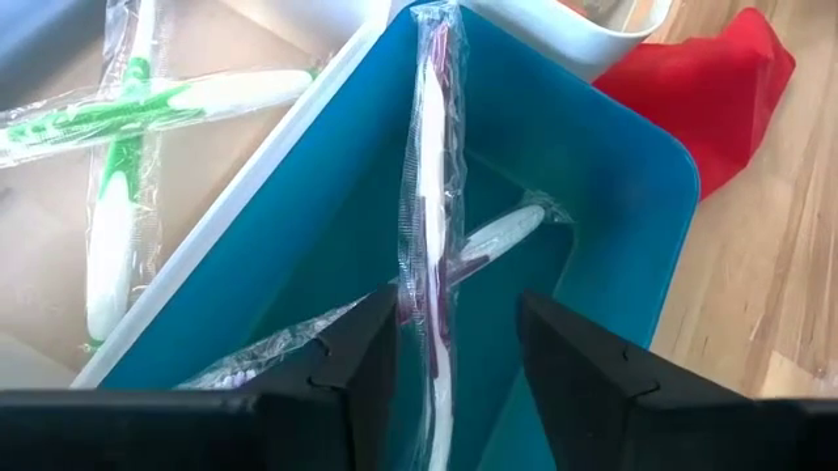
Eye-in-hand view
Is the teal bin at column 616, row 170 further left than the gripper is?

nope

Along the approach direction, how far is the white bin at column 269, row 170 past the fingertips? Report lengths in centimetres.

2.4

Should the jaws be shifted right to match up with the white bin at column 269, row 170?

nope

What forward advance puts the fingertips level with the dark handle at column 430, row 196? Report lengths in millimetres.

39

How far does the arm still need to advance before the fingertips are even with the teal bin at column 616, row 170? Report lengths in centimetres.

7.9

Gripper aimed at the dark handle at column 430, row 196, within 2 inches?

yep

